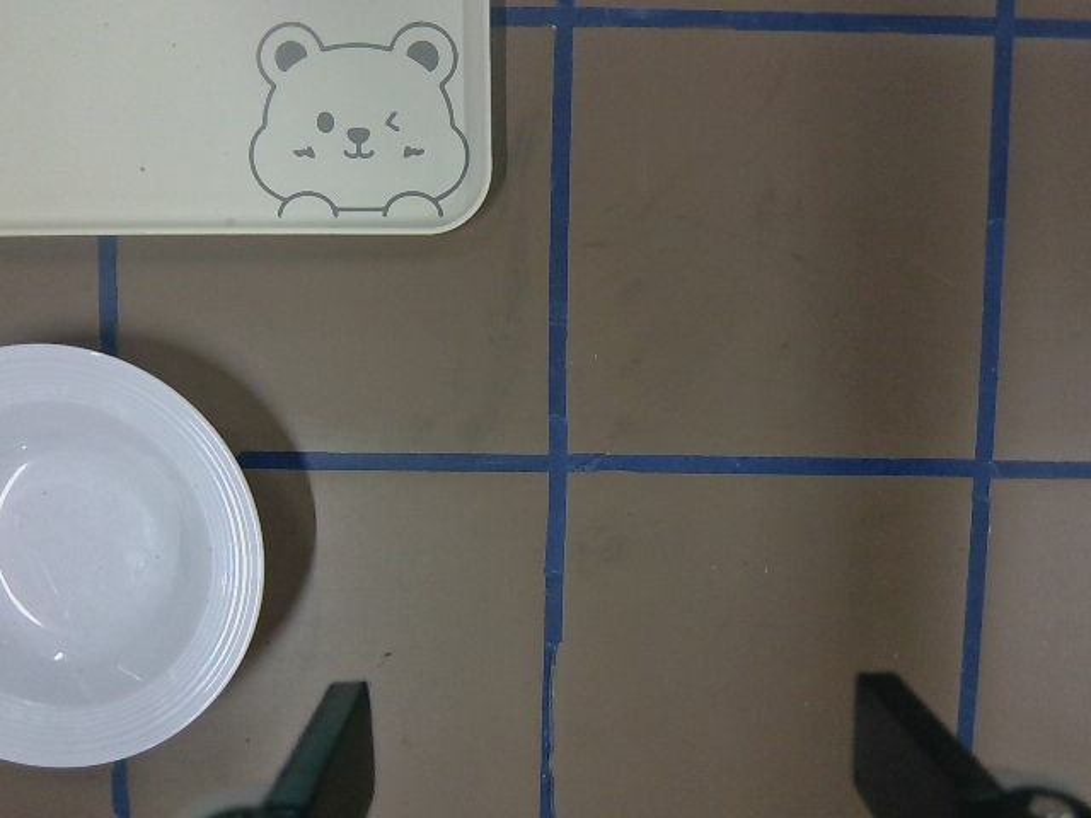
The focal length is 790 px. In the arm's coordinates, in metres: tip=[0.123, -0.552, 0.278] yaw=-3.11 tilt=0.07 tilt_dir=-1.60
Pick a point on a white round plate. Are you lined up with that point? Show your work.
White round plate: pixel (130, 535)
Spot straight below the gripper: (571, 505)
Gap right in the image ≈ -0.238 m
Gap up in the image ≈ -0.011 m
Image right, in the arm's axes = (cos(yaw), sin(yaw)) = (cos(-3.11), sin(-3.11)) = (-1.000, -0.032)
Image up, in the arm's axes = (-sin(yaw), cos(yaw)) = (0.032, -1.000)
Move = gap right * image right + gap up * image up = -0.238 * (-1.000, -0.032) + (-0.011) * (0.032, -1.000) = (0.238, 0.019) m
Goal = tip + move = (0.123, -0.552) + (0.238, 0.019) = (0.361, -0.533) m
Length of the move = sqrt(0.238^2 + 0.019^2) = 0.239 m
Lined up (within 0.02 m)? 0.239 >= 0.02, so no
